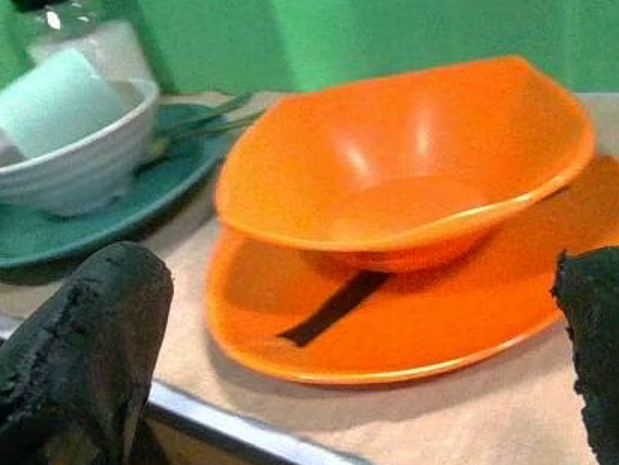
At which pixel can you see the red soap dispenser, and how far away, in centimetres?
I can't tell, because I don't see any red soap dispenser.

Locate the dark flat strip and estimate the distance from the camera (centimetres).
[331, 305], 29.1 cm

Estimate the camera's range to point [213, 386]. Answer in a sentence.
I'd estimate 27.3 cm.

